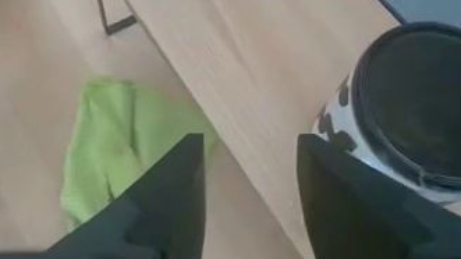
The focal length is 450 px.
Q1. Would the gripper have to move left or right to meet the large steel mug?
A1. That's right.

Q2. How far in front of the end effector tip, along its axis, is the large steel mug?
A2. 13.9 centimeters more.

